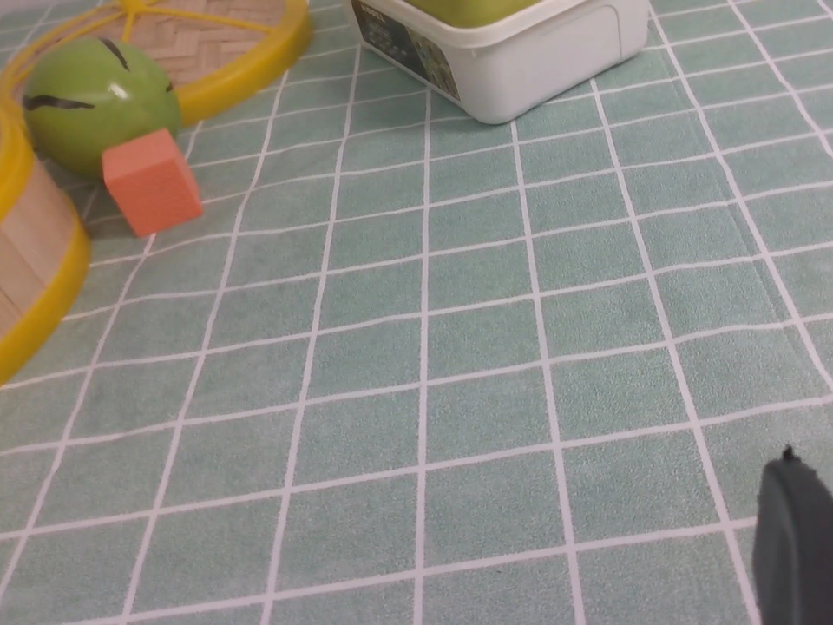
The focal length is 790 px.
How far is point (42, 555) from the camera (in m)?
0.28
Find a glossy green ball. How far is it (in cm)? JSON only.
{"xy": [100, 92], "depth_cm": 40.5}
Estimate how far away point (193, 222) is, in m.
0.41
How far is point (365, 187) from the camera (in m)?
0.41
